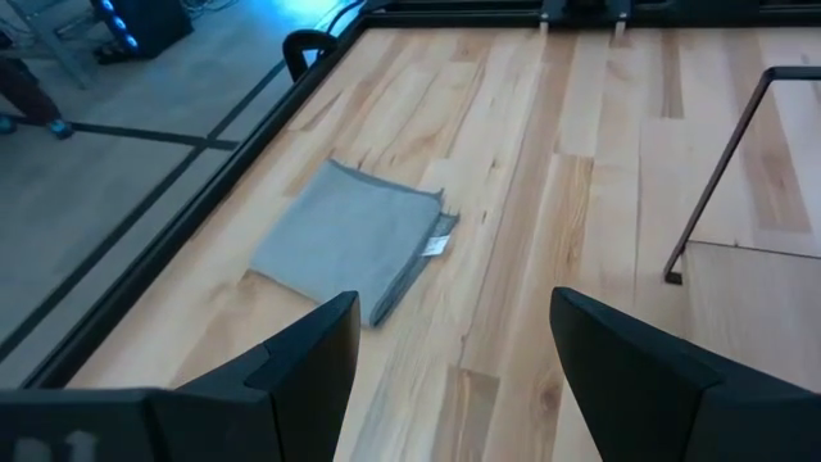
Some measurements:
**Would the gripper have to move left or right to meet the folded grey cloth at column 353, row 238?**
Left

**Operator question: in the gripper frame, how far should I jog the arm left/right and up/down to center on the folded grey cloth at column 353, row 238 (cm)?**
7.0 centimeters to the left, 8.5 centimeters down

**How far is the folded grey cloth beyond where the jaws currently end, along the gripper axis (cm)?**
About 28.4 centimeters

